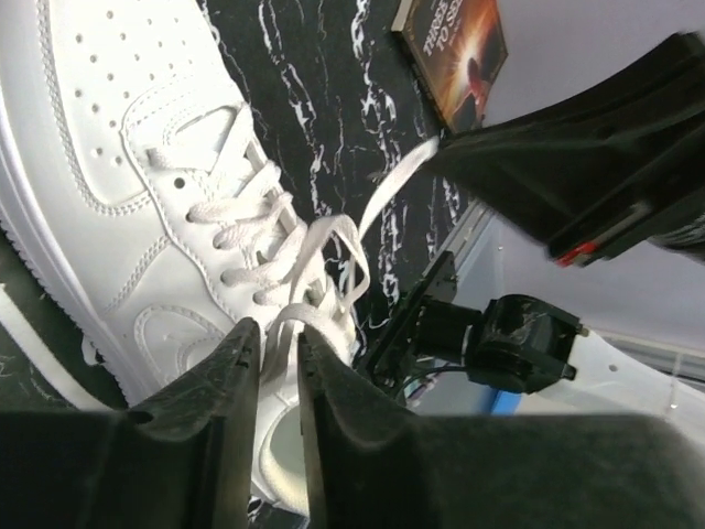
(1) How much lateral travel brings the tool tip in line with the white shoe at [128, 176]?
Solution: That's 0.053 meters to the left.
(2) How far to go forward till I'm level with the dark paperback book?
Solution: 0.384 meters in the pointing direction.
(3) Which way, and how far, should the hand shift sideways to be centered on the dark paperback book?
Solution: Should be 0.161 meters to the right.
(4) How far is the white shoe at [128, 176] in front of your fingers, counting only the direction they point?
Solution: The white shoe at [128, 176]: 0.052 meters.
